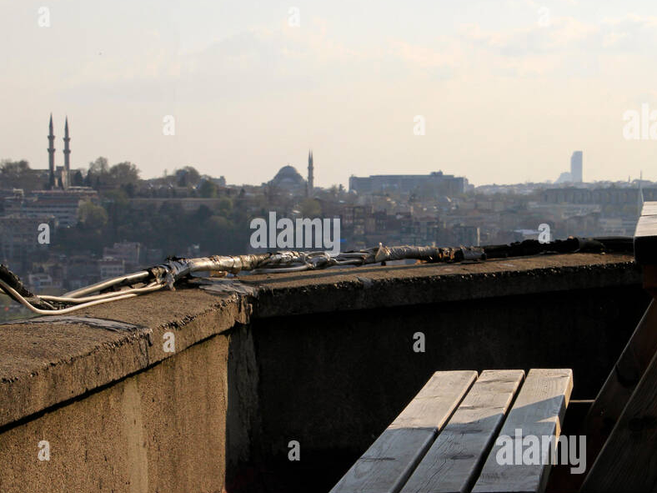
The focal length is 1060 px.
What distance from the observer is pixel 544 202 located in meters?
24.8

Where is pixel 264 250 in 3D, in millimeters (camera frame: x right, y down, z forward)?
(-274, 18, 4542)

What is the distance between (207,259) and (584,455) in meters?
1.72

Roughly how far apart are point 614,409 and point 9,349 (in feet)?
5.18

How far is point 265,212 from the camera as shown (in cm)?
2574

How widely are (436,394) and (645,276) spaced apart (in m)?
0.91

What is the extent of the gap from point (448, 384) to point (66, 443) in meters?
1.14

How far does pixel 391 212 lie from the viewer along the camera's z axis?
21450mm

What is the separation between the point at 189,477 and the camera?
313cm

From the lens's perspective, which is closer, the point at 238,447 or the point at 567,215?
the point at 238,447

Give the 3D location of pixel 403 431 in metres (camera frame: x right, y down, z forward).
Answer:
(0.17, 0.41, 2.37)

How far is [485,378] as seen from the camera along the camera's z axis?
10.1 feet

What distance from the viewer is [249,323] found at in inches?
149

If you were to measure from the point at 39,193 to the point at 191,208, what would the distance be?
34.5ft

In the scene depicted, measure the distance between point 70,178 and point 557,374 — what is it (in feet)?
204

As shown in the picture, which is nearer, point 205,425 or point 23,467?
point 23,467

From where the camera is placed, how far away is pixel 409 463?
2.09 meters

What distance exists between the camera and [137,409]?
110 inches

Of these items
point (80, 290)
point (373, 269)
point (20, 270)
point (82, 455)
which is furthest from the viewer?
point (20, 270)

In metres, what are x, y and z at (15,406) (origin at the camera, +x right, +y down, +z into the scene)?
(-0.64, 0.32, 2.12)

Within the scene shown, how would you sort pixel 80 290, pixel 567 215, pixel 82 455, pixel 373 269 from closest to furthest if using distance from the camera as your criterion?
1. pixel 82 455
2. pixel 80 290
3. pixel 373 269
4. pixel 567 215

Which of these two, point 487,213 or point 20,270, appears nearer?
point 20,270

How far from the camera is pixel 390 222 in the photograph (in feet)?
59.9
